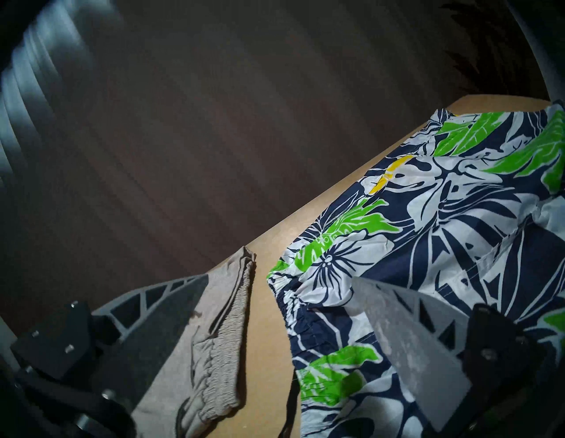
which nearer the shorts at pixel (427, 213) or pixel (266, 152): the shorts at pixel (427, 213)
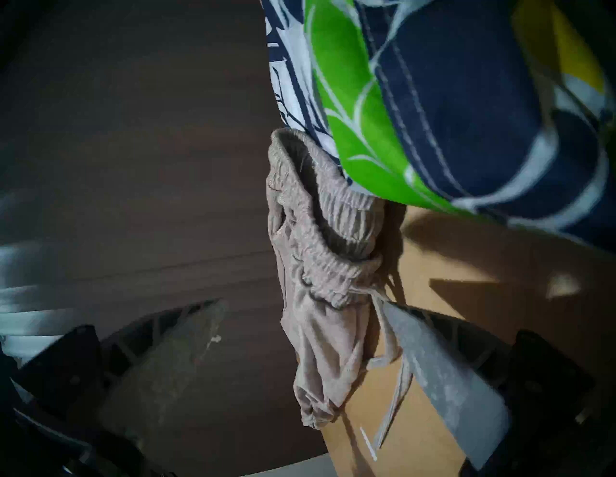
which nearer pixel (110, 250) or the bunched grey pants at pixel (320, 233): the bunched grey pants at pixel (320, 233)
